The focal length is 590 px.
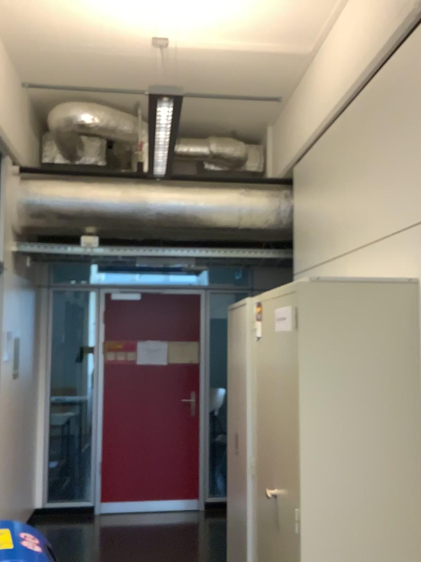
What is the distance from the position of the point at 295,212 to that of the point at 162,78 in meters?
1.40

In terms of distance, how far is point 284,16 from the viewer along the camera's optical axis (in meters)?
3.44

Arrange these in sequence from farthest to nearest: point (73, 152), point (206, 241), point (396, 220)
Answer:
point (206, 241), point (73, 152), point (396, 220)

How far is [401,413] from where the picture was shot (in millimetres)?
2325

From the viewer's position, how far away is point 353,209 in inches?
125

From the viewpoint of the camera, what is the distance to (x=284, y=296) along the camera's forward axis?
8.93 feet

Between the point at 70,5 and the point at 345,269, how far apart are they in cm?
216

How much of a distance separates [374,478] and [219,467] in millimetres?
2638

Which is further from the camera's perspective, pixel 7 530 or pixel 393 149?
pixel 393 149

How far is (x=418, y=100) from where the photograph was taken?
240cm

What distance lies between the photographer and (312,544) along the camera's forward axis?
2.24 m

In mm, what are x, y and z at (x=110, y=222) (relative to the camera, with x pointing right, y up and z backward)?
(-772, 450, -4575)

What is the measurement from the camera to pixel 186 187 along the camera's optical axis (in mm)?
4569

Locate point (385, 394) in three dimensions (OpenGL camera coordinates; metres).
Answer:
(0.70, -0.45, -2.32)

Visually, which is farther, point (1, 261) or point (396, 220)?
point (1, 261)

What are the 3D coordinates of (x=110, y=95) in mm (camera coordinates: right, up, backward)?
(-765, 1428, -4549)

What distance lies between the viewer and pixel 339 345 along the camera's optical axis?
232 cm

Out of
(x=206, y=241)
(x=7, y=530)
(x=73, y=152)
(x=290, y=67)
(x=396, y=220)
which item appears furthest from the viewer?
(x=206, y=241)

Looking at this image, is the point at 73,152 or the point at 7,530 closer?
the point at 7,530

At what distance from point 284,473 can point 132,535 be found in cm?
279

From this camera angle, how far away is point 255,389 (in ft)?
9.50

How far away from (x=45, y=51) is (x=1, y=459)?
289cm

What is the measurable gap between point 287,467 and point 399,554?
1.80 ft
